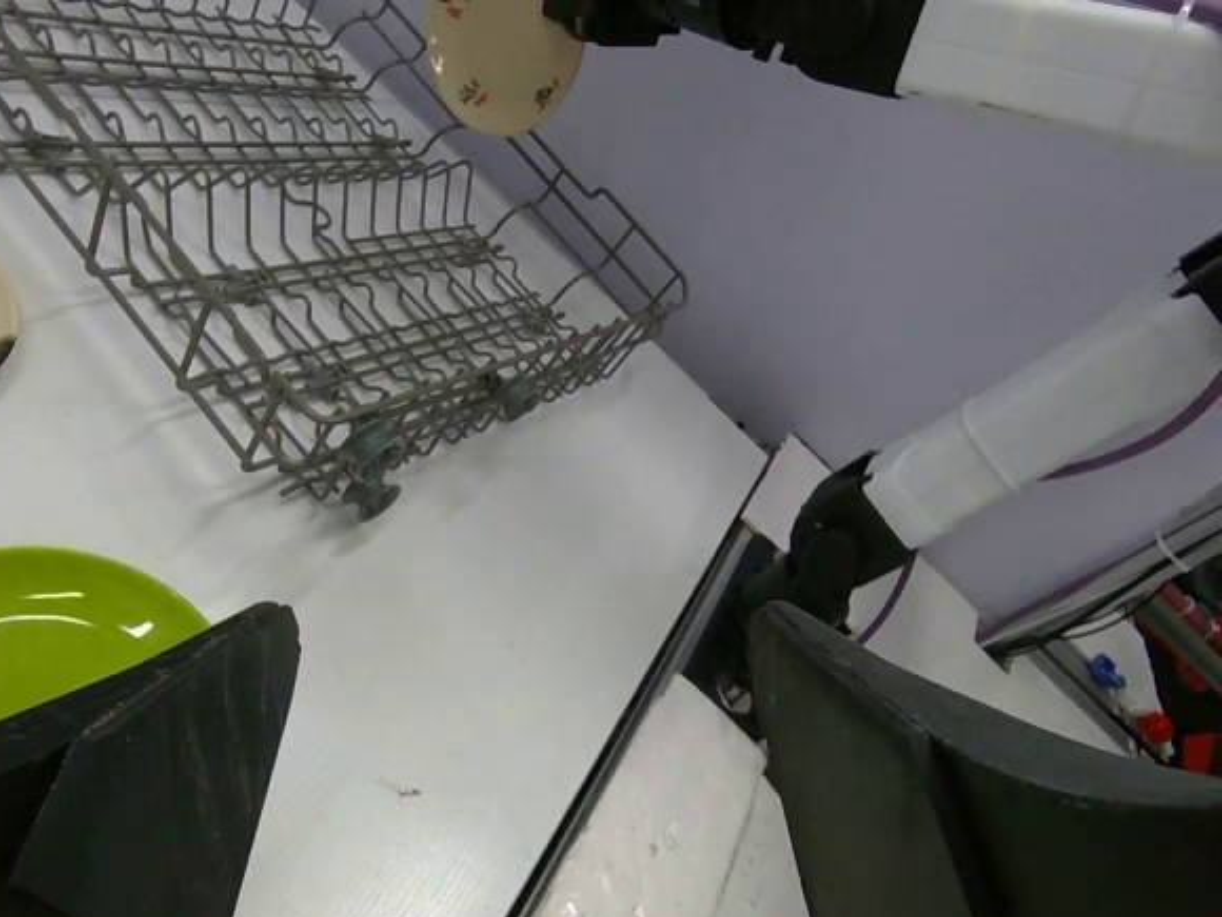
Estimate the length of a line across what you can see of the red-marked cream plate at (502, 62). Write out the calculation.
Physical span ≈ 10.4 cm
Edge pixels: (432, 68), (578, 68)
Span in pixels = 578 - 432 = 146 px
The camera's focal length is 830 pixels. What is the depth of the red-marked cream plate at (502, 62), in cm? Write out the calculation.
Depth = focal length * physical span / span in pixels = 830 * 10.4 / 146 = 59.1 cm
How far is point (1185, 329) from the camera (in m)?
0.39
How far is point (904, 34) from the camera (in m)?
0.40
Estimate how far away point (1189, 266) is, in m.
0.40
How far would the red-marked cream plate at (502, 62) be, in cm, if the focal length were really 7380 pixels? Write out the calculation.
Depth = focal length * physical span / span in pixels = 7380 * 10.4 / 146 = 525.7 cm
